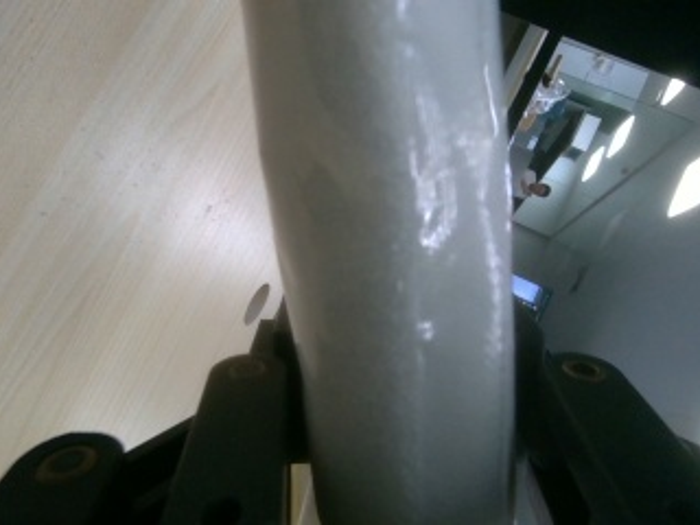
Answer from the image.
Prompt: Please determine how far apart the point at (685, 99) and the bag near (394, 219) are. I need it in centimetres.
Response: From the point at (685, 99) to the bag near (394, 219) it is 411.4 centimetres.

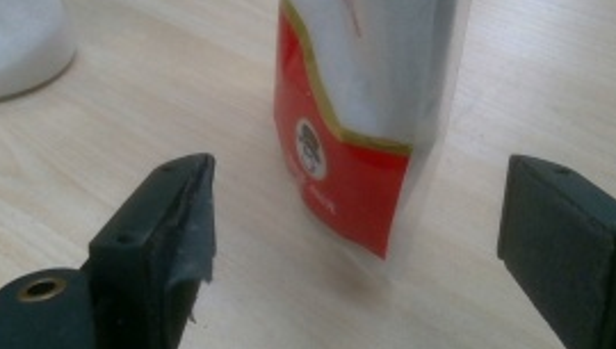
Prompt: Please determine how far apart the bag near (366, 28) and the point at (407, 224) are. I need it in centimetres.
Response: From the bag near (366, 28) to the point at (407, 224) it is 9.8 centimetres.

